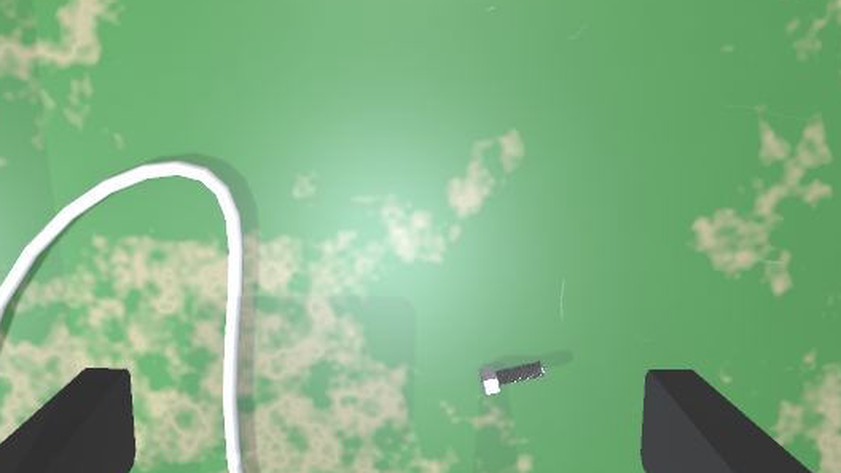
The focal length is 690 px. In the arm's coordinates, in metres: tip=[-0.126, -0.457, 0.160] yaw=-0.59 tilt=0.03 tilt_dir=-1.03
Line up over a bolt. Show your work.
Bolt: pixel (508, 376)
Going straight down, the gripper lands at: (374, 200)
Error right in the picture: about 0.049 m
Error up in the picture: about -0.066 m
Picture right, in the arm's axes = (cos(yaw), sin(yaw)) = (cos(-0.59), sin(-0.59)) = (0.831, -0.556)
Picture up, in the arm's axes = (-sin(yaw), cos(yaw)) = (0.556, 0.831)
Move = error right * picture right + error up * picture up = 0.049 * (0.831, -0.556) + (-0.066) * (0.556, 0.831) = (0.004, -0.082) m
Target = tip + move = (-0.126, -0.457) + (0.004, -0.082) = (-0.122, -0.539) m
Length of the move = sqrt(0.004^2 + (-0.082)^2) = 0.082 m
Lined up before the move (within 0.02 m)? 0.082 >= 0.02, so no
